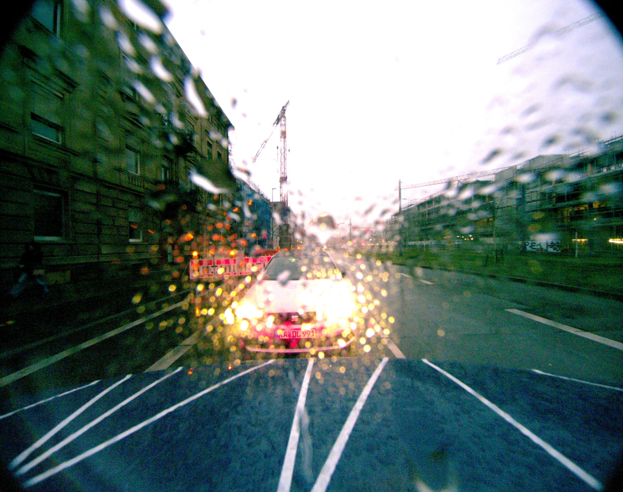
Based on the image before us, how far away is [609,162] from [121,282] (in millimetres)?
68493

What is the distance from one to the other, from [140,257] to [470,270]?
1790 centimetres

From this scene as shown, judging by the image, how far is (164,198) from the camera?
41.5ft

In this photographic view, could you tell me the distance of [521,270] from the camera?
12222 millimetres

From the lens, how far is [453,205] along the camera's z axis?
72.5m

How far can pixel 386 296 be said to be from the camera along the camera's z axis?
22.6 ft

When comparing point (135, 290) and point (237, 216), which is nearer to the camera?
point (135, 290)

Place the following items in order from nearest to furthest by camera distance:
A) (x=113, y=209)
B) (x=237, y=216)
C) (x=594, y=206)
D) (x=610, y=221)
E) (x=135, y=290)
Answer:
(x=135, y=290) → (x=113, y=209) → (x=237, y=216) → (x=610, y=221) → (x=594, y=206)

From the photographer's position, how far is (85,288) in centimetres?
833

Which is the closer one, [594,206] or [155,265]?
[155,265]

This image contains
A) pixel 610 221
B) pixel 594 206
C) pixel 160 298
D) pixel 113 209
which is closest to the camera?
pixel 160 298

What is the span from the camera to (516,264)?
16.5 meters

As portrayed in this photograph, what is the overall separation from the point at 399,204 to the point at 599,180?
114 ft

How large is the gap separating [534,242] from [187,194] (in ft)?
190

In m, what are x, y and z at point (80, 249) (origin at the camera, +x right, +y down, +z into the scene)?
(-9.36, 0.02, 8.81)

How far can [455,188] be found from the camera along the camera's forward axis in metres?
71.6

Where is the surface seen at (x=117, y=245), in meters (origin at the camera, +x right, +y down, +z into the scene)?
(-9.27, -0.14, 10.39)

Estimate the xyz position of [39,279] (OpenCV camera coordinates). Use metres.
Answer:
(-7.99, 0.90, 6.40)

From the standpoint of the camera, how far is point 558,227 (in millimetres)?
39997

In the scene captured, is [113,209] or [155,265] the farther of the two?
[155,265]

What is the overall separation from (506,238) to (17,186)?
73.0 metres

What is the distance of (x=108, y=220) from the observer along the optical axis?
9952mm

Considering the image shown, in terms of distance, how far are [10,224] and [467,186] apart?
84.4 m
